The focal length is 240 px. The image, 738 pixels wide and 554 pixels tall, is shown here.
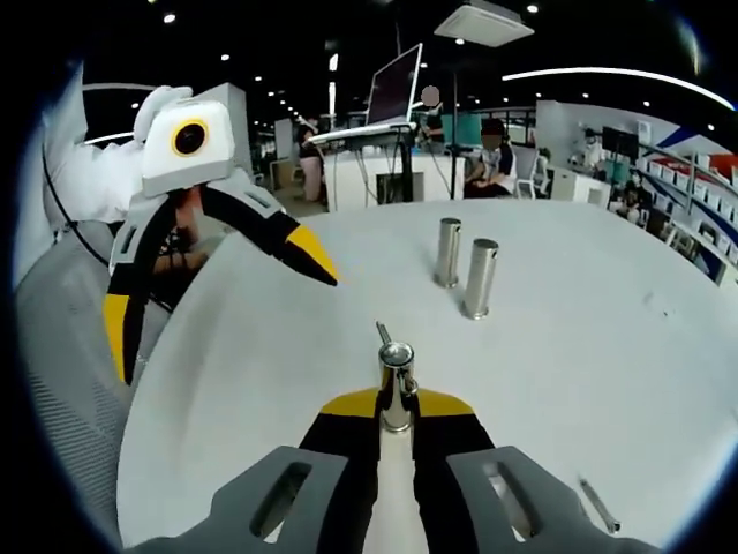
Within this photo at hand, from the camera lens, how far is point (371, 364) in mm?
162

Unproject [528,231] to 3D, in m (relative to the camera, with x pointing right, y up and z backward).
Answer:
(0.250, 0.088, -0.367)

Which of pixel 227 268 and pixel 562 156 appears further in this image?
pixel 562 156

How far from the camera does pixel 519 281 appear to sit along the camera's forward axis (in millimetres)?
240

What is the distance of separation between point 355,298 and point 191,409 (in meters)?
0.17

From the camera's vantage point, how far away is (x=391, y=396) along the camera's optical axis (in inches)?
3.91

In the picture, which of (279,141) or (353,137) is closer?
(353,137)

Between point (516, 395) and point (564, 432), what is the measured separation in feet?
0.15

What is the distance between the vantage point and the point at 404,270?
26.6cm

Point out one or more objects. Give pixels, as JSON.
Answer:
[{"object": "thin cotter pin", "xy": [382, 332]}, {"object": "loose cotter pin", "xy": [597, 504]}]

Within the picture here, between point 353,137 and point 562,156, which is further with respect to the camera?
point 562,156

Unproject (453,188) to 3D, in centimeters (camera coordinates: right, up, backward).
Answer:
(53.7, 72.5, -175.5)

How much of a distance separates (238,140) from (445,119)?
4.15 metres

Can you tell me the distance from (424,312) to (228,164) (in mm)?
202

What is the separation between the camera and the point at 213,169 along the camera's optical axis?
0.442 feet

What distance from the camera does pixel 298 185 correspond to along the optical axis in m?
4.31

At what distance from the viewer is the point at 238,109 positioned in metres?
3.25

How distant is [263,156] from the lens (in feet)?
13.65
